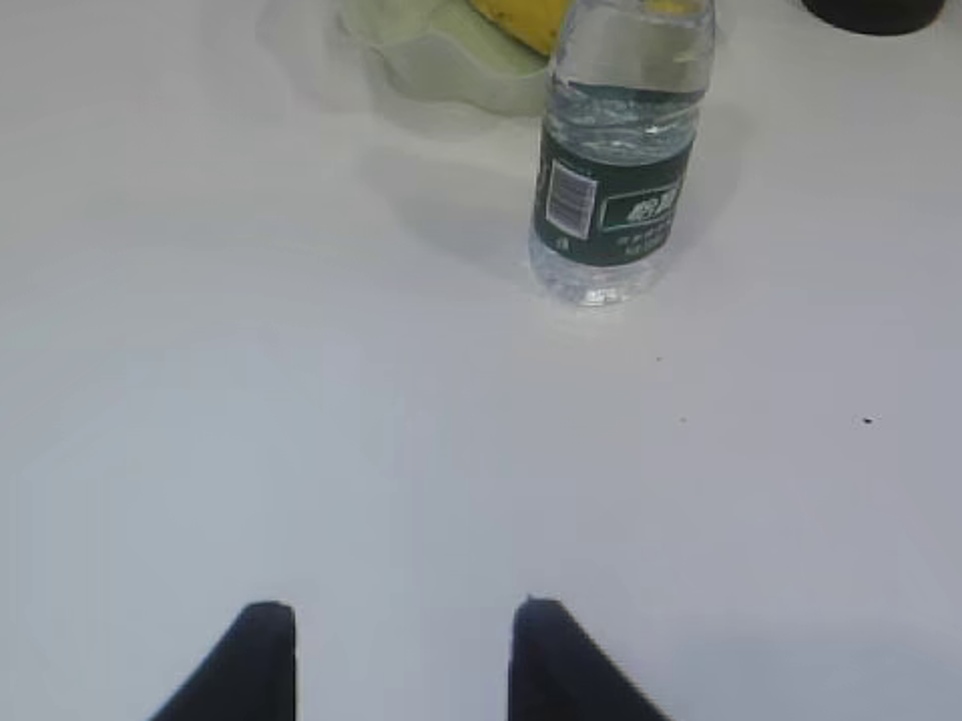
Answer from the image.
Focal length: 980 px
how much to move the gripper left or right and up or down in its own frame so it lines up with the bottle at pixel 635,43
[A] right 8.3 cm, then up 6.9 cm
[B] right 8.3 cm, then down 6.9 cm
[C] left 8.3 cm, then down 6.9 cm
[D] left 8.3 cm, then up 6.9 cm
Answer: [A] right 8.3 cm, then up 6.9 cm
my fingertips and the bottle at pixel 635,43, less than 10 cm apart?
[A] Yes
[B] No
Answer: [B] No
